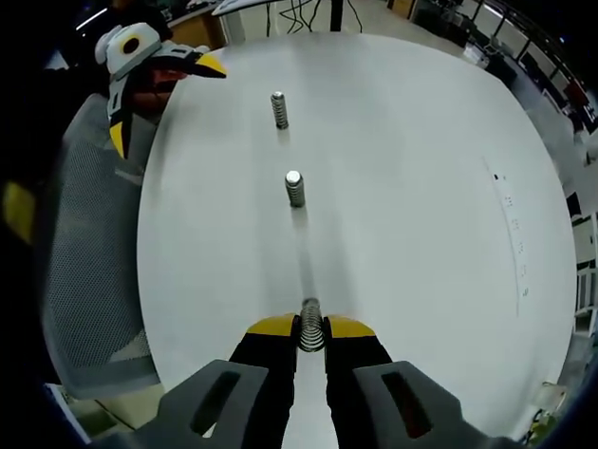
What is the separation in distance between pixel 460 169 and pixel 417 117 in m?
0.107

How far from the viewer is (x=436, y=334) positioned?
0.168 meters

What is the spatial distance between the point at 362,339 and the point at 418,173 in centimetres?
22.3

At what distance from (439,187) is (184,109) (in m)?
0.427

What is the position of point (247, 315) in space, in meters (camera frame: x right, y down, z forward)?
(-0.054, 0.094, 0.188)

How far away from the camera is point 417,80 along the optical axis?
0.277 m

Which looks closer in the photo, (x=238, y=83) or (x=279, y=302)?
(x=279, y=302)

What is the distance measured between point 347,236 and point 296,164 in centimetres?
10.2

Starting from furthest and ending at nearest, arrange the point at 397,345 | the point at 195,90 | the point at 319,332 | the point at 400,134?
the point at 195,90
the point at 400,134
the point at 397,345
the point at 319,332

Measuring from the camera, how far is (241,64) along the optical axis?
0.306 metres

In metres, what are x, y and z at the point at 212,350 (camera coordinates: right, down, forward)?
(-0.099, 0.140, 0.178)

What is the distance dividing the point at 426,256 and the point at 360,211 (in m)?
0.095

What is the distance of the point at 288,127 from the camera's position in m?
0.245

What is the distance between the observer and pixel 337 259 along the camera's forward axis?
0.199 metres

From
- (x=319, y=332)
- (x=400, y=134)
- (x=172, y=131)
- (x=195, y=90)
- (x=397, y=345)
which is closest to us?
(x=319, y=332)

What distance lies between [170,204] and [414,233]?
0.999ft

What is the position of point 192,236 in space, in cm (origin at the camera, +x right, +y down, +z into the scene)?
(-12.6, 1.4, 21.3)

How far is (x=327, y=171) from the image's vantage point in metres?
0.225

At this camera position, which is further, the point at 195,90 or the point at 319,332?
the point at 195,90

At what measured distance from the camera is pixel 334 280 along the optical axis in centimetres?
19.3

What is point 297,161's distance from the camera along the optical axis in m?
0.230

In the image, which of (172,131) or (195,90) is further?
(195,90)

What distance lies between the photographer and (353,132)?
0.784 ft
